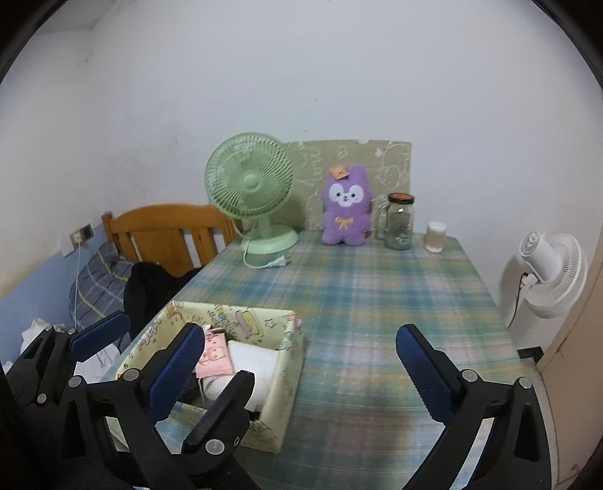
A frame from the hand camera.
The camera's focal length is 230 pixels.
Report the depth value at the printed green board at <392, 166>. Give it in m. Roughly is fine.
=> Looks like 0.59 meters.
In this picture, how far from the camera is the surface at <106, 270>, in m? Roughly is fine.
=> 0.88 meters.
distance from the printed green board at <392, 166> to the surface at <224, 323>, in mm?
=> Estimated: 589 millimeters.
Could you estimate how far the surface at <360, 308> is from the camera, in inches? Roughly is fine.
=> It's about 16 inches away.
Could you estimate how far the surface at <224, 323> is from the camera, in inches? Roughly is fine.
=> It's roughly 12 inches from the lens.
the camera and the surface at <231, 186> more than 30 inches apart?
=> No
